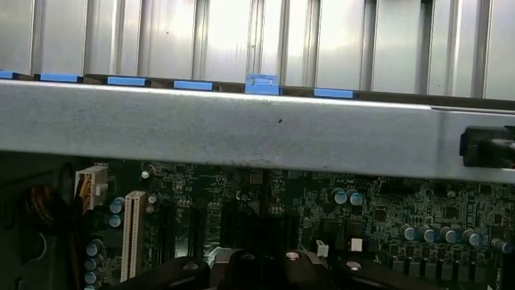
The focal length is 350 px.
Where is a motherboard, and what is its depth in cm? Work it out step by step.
Position in the image: (445, 233)
Endpoints: (85, 227), (514, 240)
Apparent size = √((514 − 85)² + (240 − 227)²) = 429 px
Real size ≈ 28.4 cm
Depth = focal length × real size / apparent size = 350 × 28.4 / 429 = 23.2 cm
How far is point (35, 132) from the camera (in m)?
0.083
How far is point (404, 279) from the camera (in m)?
0.091
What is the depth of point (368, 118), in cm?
8.0
